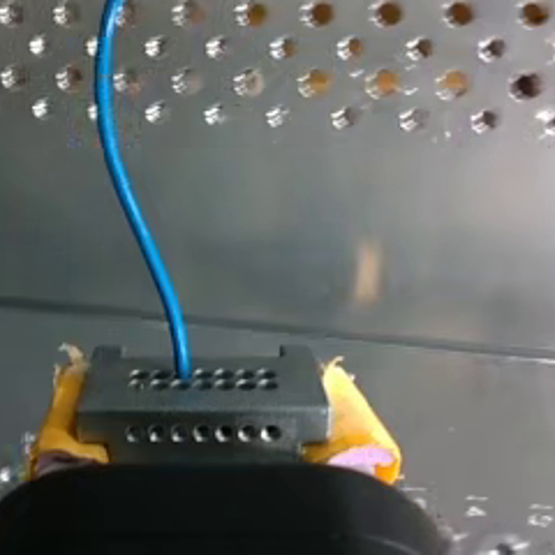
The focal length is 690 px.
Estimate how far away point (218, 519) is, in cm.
7.6
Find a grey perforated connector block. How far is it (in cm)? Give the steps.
Position in the image: (237, 415)
Edge pixels: (79, 404), (327, 404)
Size in pixels = 327 − 79 = 248 px
Real size ≈ 4.0 cm
Depth = focal length × real size ÷ size in pixels = 690 × 4.0 ÷ 248 = 11.1 cm
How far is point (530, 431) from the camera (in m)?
0.222
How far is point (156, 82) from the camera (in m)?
0.225
